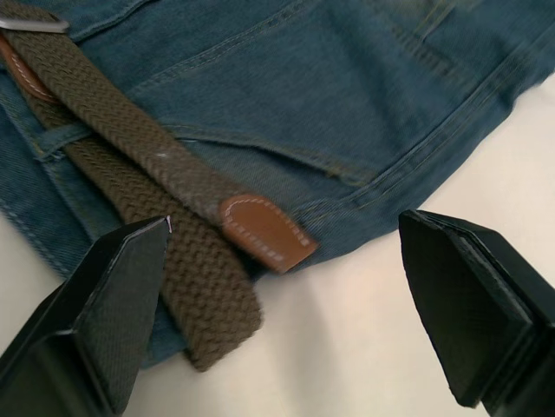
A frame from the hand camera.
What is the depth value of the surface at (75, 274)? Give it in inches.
The depth is 2.6 inches.
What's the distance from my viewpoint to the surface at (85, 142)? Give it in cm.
16.0 centimeters or so.
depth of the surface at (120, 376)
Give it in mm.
Estimated at 69 millimeters.
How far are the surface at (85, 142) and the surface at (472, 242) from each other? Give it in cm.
They're about 16.2 centimeters apart.
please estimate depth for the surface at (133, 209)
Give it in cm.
Approximately 13.8 centimeters.
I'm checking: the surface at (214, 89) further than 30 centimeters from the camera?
No.
